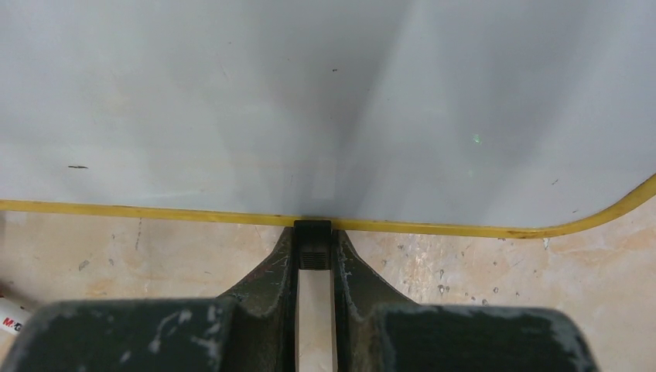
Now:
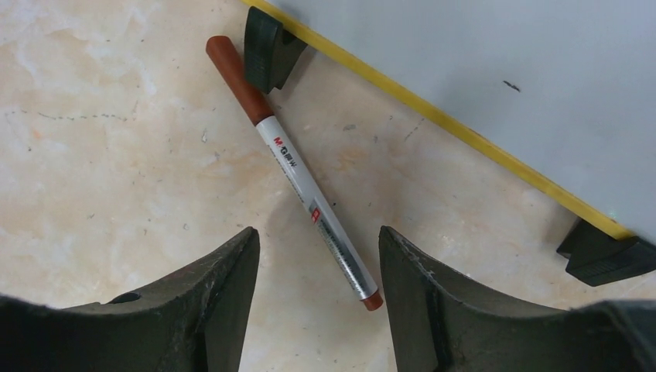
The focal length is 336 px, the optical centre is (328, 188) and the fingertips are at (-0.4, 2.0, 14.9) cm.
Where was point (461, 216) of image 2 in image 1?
[222, 286]
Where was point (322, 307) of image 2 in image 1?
out of view
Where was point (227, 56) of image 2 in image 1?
out of view
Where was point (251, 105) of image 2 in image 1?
out of view
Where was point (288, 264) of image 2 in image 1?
out of view
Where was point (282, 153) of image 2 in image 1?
[17, 330]
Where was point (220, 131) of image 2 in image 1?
out of view
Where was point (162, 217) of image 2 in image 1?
out of view
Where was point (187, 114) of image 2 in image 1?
out of view
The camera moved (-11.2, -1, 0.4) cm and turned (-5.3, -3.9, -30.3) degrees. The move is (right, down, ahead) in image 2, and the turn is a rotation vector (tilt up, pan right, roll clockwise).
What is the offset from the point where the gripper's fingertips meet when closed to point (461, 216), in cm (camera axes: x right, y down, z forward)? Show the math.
In image 1: (222, 286)
Lens distortion: small
Without the rotation = (222, 286) rotated by (5.3, 3.9, 30.3) degrees = (221, 195)
Disparity in x = 221 − 461 = -240 px
Pixels from centre = 221 − 328 = -107 px
Depth = (focal length × move right − pixels from centre × move ahead) / disparity = (336 × (-11.2) − (-107) × 0.4) / (-240) = (-3763.2 − (-42.8)) / (-240) = -3720.4 / (-240) = 15.5 cm
Right of the camera = (x − centre x) × depth / focal length = (461 − 328) × 15.5 / 336 = 6.1 cm
Down from the camera = (y − centre y) × depth / focal length = (216 − 188) × 15.5 / 336 = 1.3 cm
From the fingertips = (right, down, depth) − fingertips = (6.1, 1.3, 15.5) − (-0.4, 2.0, 14.9) = (6.5, -0.7, 0.6) cm
Between the fingers? no
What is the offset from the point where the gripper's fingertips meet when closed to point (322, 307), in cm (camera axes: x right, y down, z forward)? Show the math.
In image 1: out of view, so can't triangulate
Depth by eye ≈ 16.6 cm
Right of the camera = (x − centre x) × depth / focal length = (322 − 328) × 16.6 / 336 = -0.3 cm
Down from the camera = (y − centre y) × depth / focal length = (307 − 188) × 16.6 / 336 = 5.9 cm
From the fingertips = (right, down, depth) − fingertips = (-0.3, 5.9, 16.6) − (-0.4, 2.0, 14.9) = (0.1, 3.9, 1.7) cm
Between the fingers? no
